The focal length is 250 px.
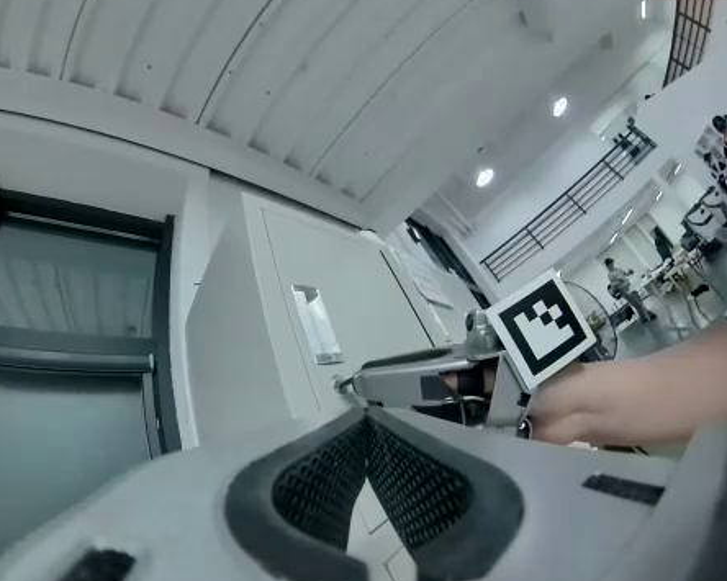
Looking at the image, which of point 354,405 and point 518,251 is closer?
point 354,405

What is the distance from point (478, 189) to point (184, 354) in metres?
6.848

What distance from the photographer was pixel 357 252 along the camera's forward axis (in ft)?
1.577

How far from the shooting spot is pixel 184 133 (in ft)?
2.890

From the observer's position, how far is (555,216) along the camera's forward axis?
204.43 inches

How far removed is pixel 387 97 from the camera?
1229 mm

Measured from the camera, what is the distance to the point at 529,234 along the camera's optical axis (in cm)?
559.5

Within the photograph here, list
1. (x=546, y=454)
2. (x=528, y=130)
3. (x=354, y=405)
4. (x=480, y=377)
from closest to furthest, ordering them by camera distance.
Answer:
(x=546, y=454)
(x=480, y=377)
(x=354, y=405)
(x=528, y=130)

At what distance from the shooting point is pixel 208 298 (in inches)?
15.69

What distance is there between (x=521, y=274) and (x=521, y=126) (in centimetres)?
360.2

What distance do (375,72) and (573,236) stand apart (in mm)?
6324

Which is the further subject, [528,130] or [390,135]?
[528,130]

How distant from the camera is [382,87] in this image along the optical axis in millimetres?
1169

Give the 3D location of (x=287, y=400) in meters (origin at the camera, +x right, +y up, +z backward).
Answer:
(-0.067, -0.097, -0.203)

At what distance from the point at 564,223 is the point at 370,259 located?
693.3cm

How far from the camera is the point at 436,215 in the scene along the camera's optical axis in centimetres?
548.7

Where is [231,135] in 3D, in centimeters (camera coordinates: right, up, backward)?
(-69.3, 82.3, -108.6)

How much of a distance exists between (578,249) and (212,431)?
290.95 inches

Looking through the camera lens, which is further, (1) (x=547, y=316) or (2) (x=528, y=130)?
(2) (x=528, y=130)

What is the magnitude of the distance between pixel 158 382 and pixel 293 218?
2.309ft

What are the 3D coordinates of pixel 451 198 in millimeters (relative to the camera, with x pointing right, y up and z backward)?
(2150, 2251, -5683)

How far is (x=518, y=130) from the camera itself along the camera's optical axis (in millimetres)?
4669

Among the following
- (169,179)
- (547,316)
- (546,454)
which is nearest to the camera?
(546,454)
